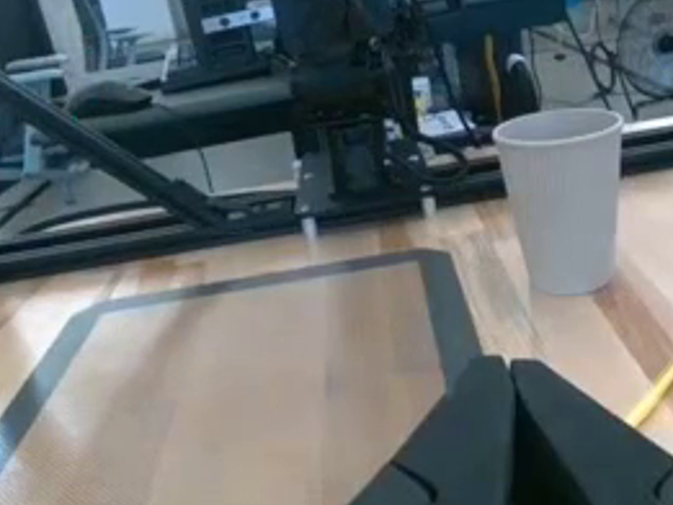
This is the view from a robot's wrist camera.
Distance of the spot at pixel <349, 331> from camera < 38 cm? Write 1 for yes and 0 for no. 0
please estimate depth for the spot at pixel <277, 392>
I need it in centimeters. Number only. 50
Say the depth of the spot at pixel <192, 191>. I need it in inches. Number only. 31
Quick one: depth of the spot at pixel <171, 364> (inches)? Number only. 22
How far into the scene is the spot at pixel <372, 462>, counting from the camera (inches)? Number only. 16
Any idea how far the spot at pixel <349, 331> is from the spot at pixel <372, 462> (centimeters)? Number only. 15
